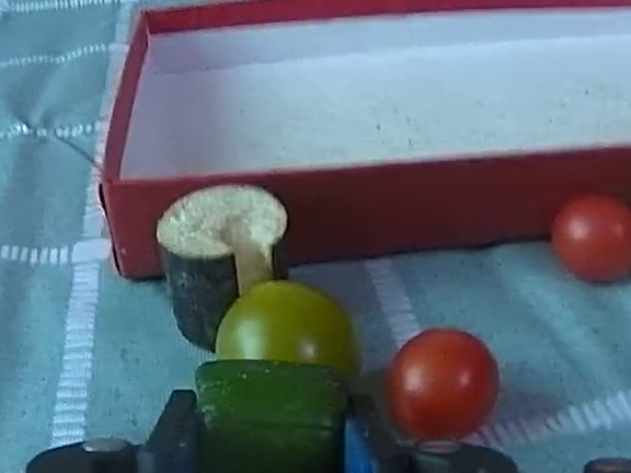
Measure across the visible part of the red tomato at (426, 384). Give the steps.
Physical size ≈ 2.6 cm
Edge pixels: (387, 386), (498, 381)
Apparent size = √((498 - 387)² + (386 - 381)²) = 111 px
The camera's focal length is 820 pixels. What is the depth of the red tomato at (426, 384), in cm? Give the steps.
Distance = focal length · physical size / apparent size = 820 · 2.6 / 111 = 19.2 cm
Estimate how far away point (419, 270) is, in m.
0.245
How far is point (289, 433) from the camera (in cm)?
13.3
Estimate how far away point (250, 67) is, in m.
0.400
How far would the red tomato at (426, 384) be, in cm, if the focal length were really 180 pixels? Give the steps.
Distance = focal length · physical size / apparent size = 180 · 2.6 / 111 = 4.2 cm
